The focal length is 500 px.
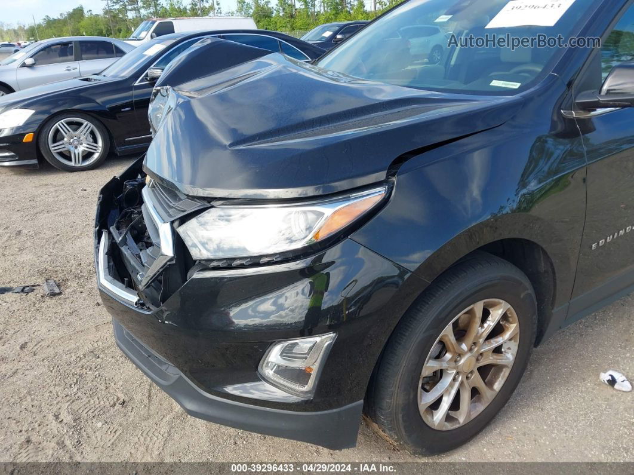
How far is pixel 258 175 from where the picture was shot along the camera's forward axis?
1524mm

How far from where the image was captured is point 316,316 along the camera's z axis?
1461 mm

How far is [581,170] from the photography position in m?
1.89

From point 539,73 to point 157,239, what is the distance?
1604 mm

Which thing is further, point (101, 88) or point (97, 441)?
point (101, 88)

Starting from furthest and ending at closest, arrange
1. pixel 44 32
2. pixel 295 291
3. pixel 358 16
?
pixel 44 32, pixel 358 16, pixel 295 291

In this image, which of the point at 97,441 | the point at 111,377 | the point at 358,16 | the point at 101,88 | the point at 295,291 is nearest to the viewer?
the point at 295,291

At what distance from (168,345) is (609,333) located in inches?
92.8

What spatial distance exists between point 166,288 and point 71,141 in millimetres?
5219

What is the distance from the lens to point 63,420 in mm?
2209

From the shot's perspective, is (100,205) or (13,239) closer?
(100,205)

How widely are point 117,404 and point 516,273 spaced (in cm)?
183

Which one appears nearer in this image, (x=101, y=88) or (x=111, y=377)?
(x=111, y=377)

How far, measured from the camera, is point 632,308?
2941 mm

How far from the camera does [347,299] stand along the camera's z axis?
1468 mm

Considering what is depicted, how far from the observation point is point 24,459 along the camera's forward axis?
79.5 inches

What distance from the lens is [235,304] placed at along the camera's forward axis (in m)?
1.51

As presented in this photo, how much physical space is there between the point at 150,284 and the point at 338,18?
1554 inches

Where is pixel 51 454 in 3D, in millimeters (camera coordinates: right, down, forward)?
(-1082, 886, 2035)

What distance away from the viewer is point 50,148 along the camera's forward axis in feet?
19.3

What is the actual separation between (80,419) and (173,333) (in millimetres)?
989

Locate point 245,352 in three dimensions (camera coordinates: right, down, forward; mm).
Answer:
(-224, 356, 1551)

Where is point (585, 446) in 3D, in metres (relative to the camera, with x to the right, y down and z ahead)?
(1.09, 0.85, 2.02)
